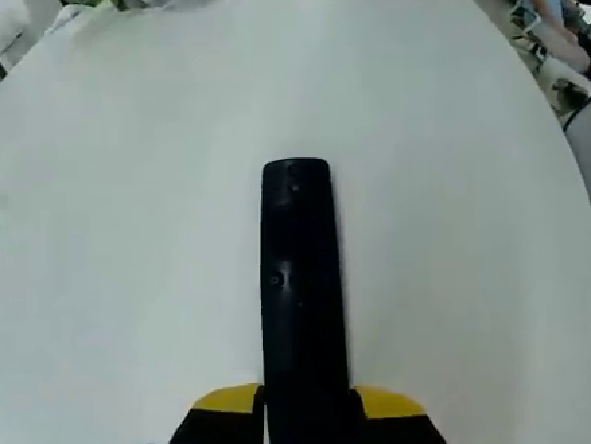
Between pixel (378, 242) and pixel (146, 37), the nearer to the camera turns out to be pixel (378, 242).
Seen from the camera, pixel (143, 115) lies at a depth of 19.6 centimeters.
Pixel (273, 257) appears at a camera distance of 12.4 centimeters.
